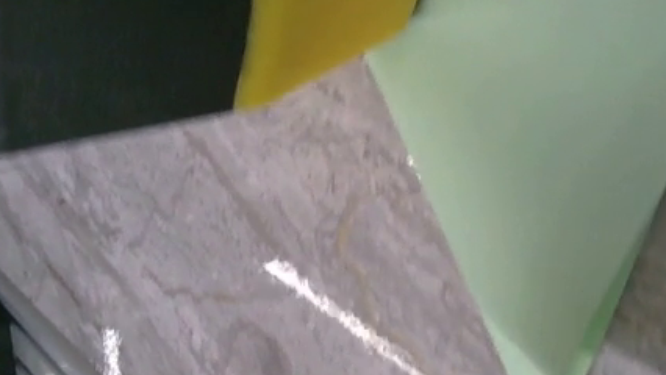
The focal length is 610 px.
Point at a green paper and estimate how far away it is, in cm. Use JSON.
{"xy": [547, 77], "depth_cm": 9.9}
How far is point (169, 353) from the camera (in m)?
0.212
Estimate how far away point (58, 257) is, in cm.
24.7
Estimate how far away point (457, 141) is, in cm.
11.4
